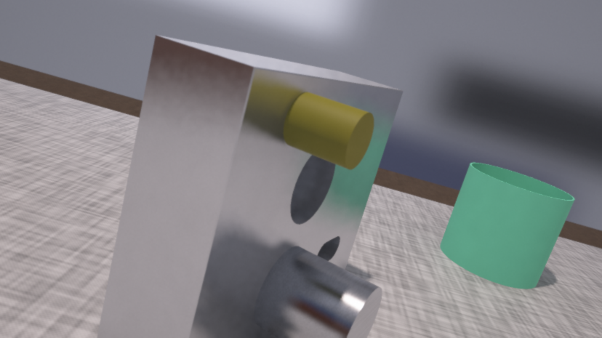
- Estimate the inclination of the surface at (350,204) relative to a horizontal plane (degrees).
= 90
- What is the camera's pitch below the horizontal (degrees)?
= 14
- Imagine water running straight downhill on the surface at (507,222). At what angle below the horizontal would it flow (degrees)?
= 90
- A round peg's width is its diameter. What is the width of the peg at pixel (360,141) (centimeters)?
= 2.3
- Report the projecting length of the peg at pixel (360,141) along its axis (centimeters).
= 2.7
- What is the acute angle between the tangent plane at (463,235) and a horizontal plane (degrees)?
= 90
